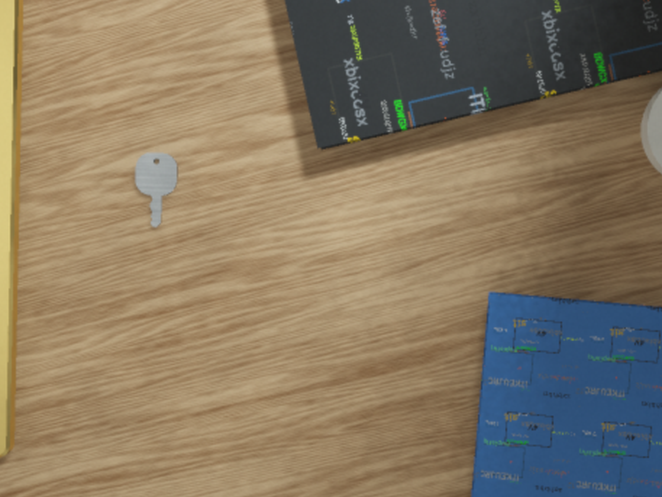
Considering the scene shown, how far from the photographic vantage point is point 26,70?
68.8 centimetres

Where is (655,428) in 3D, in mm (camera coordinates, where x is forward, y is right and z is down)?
(651, 199, 110)

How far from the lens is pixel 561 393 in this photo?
65.5 centimetres

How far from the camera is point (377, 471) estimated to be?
0.682 metres

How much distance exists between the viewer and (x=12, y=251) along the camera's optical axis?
684 mm

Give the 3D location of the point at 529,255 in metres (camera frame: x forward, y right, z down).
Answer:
(0.666, 0.126, 0.005)

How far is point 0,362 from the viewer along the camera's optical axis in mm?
688

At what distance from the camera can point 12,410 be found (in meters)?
0.694

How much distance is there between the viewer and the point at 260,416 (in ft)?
2.253

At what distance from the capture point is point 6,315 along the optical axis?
2.249 ft
